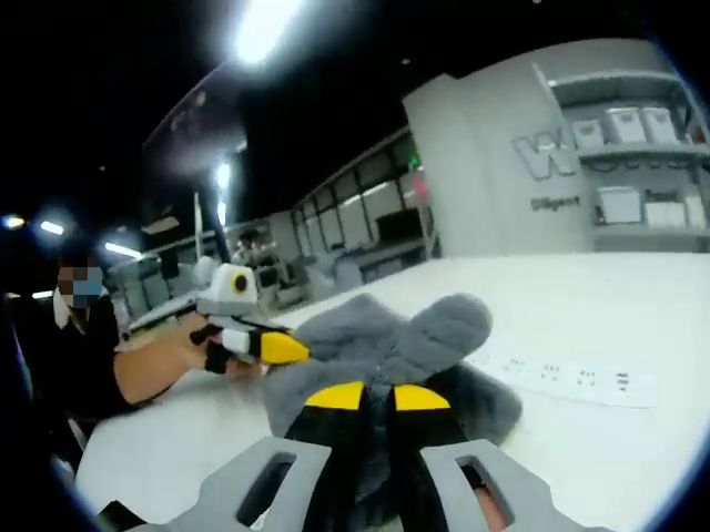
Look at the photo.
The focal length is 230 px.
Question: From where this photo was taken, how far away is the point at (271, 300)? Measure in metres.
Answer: 4.18 metres

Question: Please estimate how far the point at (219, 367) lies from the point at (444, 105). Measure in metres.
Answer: 3.14 metres

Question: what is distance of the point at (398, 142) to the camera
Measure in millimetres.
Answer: 3296 millimetres

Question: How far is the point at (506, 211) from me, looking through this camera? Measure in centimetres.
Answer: 209 centimetres

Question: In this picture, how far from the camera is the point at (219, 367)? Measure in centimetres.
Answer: 26 centimetres

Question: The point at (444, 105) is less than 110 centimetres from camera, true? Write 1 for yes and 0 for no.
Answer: 0

